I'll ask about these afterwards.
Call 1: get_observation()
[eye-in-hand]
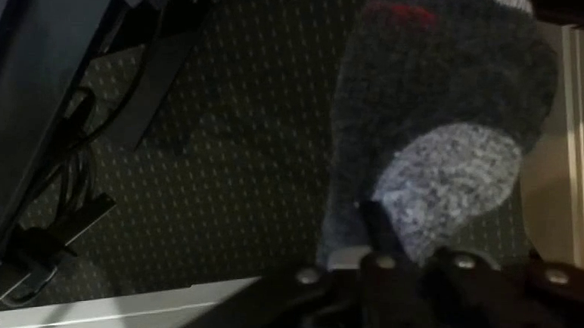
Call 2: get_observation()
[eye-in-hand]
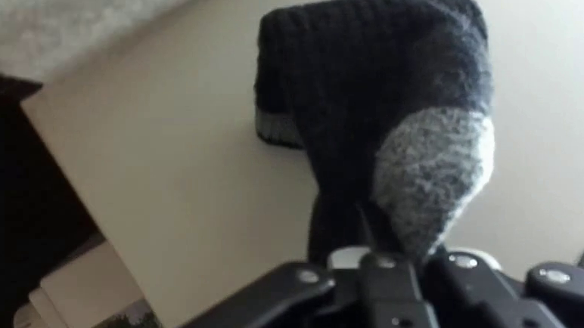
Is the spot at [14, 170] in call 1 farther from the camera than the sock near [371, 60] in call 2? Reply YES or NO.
YES
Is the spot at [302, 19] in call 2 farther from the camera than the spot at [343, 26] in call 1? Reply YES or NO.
NO
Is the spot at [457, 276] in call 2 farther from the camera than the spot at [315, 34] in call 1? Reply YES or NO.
NO
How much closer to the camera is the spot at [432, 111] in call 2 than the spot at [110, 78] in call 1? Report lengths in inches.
37.7 inches
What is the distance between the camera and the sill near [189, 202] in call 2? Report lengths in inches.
9.6 inches
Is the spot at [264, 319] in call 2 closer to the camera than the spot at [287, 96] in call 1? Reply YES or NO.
YES
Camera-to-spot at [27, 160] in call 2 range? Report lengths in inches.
40.2 inches
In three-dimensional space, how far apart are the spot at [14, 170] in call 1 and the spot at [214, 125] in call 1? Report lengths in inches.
29.6 inches
